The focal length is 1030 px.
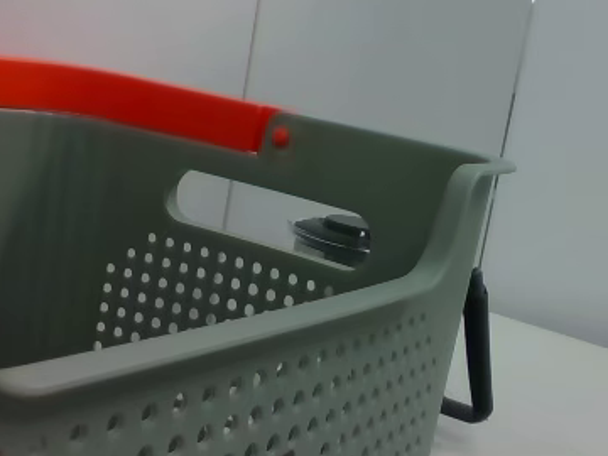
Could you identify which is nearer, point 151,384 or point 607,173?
point 151,384

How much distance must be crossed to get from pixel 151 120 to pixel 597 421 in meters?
0.394

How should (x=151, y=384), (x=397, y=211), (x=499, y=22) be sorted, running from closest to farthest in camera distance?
(x=151, y=384)
(x=397, y=211)
(x=499, y=22)

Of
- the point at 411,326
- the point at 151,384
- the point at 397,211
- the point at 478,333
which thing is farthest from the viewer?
the point at 478,333

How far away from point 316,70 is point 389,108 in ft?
0.352

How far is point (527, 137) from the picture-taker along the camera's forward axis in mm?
965

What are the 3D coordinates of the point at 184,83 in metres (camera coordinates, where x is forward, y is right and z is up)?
(0.607, -0.070, 0.085)

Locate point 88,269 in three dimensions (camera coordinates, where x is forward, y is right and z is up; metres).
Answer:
(0.514, -0.106, -0.020)

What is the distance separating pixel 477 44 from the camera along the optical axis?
892 mm

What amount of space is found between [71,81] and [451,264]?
0.798ft

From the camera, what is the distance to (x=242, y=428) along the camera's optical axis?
0.262 metres

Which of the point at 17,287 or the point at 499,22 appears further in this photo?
the point at 499,22

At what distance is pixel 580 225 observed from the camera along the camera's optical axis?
3.120ft

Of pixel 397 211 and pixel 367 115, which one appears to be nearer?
pixel 397 211

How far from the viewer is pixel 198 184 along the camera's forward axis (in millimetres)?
647

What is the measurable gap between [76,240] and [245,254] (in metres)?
0.090

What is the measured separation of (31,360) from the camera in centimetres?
51.7

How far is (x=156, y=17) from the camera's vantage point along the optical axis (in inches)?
22.67

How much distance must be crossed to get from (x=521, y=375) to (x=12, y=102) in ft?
1.498

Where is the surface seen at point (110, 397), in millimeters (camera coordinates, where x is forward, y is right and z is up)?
(217, -40, -35)

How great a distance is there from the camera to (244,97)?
2.157ft

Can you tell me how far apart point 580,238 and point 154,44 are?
51.7 cm

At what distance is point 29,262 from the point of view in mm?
509
